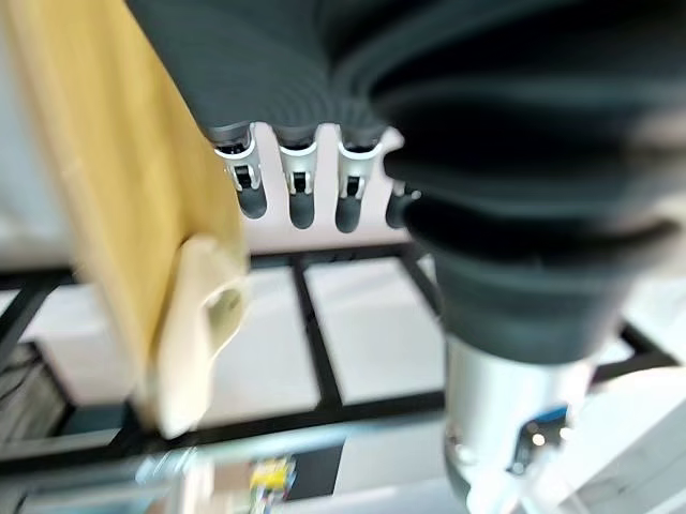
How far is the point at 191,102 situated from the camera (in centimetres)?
7.2

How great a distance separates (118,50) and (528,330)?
0.264 m

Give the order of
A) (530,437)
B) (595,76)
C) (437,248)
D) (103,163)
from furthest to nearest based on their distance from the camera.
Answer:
(103,163)
(530,437)
(437,248)
(595,76)

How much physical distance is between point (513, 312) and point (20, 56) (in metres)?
0.200

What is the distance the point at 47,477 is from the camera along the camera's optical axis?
246 millimetres

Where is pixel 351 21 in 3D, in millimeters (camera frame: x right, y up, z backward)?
(0, 34, -44)

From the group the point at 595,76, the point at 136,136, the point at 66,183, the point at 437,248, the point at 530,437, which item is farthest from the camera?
the point at 136,136

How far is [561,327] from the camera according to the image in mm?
63

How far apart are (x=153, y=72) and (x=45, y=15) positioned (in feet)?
0.414

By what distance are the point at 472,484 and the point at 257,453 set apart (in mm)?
185

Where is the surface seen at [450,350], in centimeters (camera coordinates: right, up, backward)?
(2.2, -1.6, -7.4)

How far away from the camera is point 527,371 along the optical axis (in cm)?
6.6

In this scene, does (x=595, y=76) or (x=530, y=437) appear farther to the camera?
(x=530, y=437)

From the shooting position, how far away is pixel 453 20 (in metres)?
0.039

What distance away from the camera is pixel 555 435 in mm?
109

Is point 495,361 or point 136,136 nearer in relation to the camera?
point 495,361

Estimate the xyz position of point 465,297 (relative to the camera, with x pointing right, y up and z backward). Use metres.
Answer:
(0.022, -0.003, -0.064)

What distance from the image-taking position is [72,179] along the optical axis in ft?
0.495

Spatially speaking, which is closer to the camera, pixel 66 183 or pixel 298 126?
pixel 298 126

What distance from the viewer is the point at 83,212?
0.520 ft

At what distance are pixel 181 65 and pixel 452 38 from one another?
0.160 feet

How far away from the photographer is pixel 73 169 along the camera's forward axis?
152 millimetres
